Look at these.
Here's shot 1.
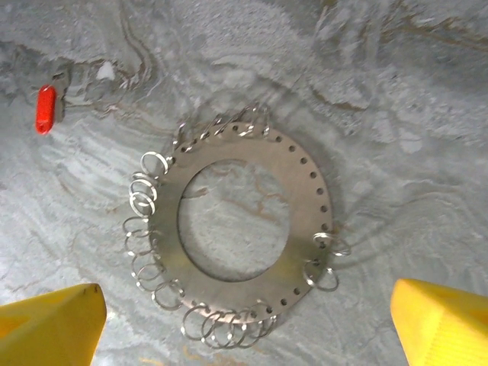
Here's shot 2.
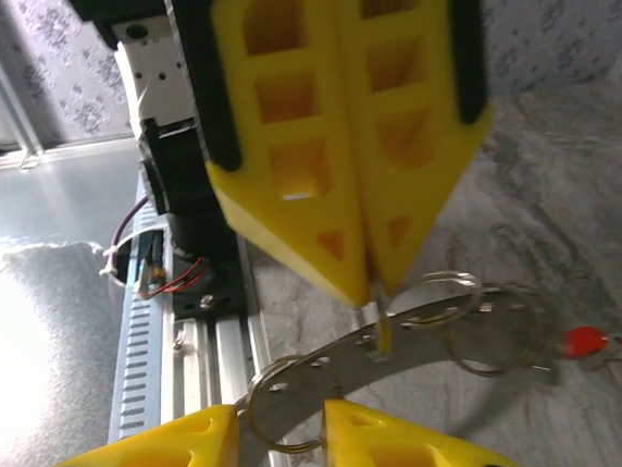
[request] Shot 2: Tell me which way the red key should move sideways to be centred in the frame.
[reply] left
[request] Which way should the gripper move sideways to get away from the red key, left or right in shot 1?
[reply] right
